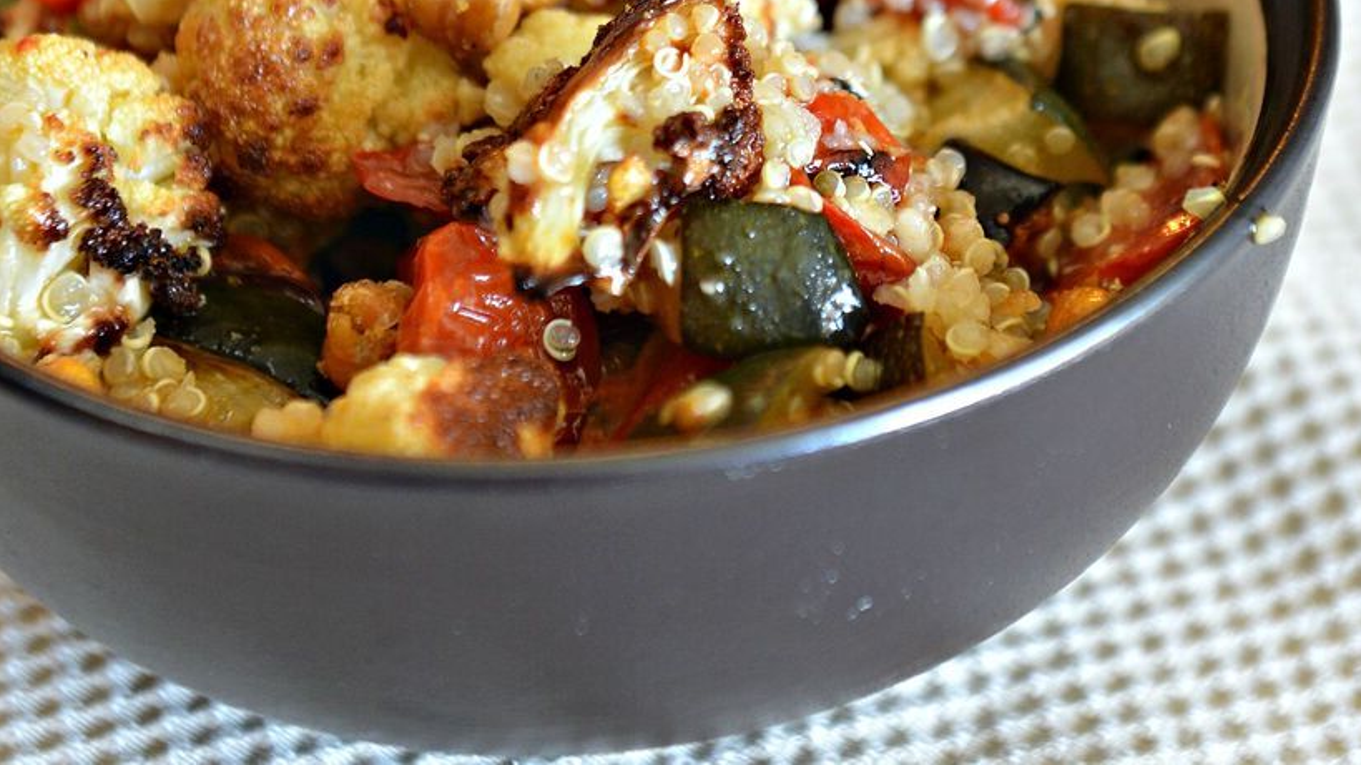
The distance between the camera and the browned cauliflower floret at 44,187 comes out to 10.5 inches.
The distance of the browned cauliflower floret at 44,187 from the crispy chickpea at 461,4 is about 1.6 inches.
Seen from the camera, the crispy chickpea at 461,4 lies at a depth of 10.8 inches.
